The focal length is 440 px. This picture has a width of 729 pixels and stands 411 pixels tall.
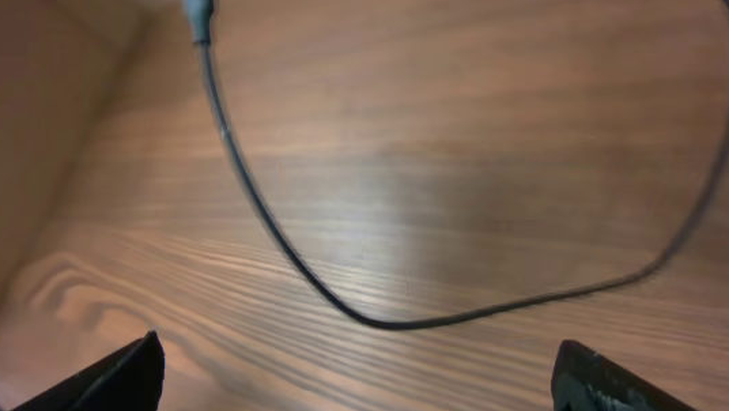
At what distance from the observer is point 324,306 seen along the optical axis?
0.421 m

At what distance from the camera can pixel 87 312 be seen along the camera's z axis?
617mm

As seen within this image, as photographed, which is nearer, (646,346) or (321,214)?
(646,346)

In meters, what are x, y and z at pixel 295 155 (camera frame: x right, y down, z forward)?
(-0.082, -0.060, 0.528)

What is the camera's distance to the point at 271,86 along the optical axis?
609 millimetres

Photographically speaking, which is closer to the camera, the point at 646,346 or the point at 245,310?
the point at 646,346

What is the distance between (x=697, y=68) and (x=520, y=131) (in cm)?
13.5

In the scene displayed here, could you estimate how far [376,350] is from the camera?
0.379 meters

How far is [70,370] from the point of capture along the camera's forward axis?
0.586 meters

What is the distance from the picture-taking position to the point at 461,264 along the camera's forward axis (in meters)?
0.370

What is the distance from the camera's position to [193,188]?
1.982 feet

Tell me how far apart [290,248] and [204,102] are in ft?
1.142

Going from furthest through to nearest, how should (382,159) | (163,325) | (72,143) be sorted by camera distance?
(72,143), (163,325), (382,159)

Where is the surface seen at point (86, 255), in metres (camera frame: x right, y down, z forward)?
(-0.437, 0.078, 0.682)

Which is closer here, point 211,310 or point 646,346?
point 646,346

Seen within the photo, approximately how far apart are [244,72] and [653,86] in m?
0.525

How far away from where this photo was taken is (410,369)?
0.357 meters

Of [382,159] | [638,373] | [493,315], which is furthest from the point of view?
[382,159]

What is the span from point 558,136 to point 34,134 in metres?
0.881

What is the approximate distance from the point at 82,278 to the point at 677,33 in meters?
0.787

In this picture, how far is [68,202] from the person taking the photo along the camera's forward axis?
2.579ft

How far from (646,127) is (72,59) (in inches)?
37.89

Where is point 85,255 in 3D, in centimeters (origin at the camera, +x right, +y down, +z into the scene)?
(-44.1, 7.8, 68.4)
